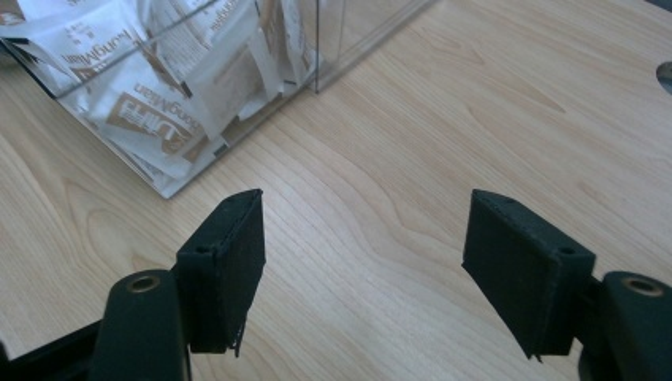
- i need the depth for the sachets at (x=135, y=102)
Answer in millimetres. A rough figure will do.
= 170
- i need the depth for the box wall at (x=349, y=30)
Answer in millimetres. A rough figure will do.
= 282
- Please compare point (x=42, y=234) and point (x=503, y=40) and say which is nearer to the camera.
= point (x=42, y=234)
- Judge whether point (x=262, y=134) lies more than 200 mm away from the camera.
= yes
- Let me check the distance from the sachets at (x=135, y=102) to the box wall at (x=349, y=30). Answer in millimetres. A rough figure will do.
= 180
